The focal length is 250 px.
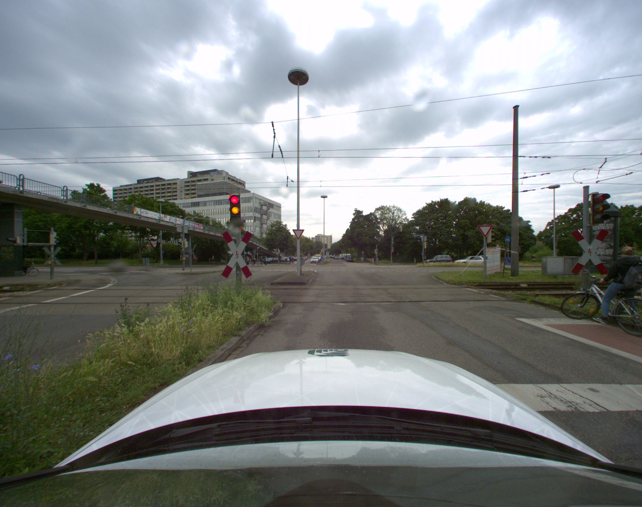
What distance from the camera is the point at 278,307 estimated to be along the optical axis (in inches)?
278

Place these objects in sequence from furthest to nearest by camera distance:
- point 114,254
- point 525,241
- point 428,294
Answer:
point 114,254
point 525,241
point 428,294

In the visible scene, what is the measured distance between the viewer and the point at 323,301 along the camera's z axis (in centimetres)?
854

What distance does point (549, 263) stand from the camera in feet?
49.8

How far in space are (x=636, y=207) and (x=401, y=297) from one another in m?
76.7

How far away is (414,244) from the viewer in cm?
6249

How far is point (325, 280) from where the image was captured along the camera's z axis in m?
14.9

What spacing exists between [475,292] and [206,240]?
51845 millimetres

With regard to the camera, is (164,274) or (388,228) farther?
(388,228)

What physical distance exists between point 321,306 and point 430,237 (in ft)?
160

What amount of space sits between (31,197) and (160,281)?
40.2 feet

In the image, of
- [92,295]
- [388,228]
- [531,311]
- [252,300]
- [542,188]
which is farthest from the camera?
[388,228]

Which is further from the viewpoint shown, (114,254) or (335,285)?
(114,254)

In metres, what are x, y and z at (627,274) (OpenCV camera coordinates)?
(5.96, 0.39, 4.71)

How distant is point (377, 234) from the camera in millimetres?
64840

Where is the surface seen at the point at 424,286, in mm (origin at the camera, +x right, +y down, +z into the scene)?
(5264, 1631, 12450)

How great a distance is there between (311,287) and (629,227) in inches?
2901

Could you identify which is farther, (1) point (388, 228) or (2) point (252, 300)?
(1) point (388, 228)

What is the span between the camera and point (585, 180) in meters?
12.9

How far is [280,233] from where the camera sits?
170 feet

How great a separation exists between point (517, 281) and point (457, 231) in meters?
39.6

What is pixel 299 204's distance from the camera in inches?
696

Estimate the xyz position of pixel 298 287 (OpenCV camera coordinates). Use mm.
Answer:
(-1108, 1662, 12401)
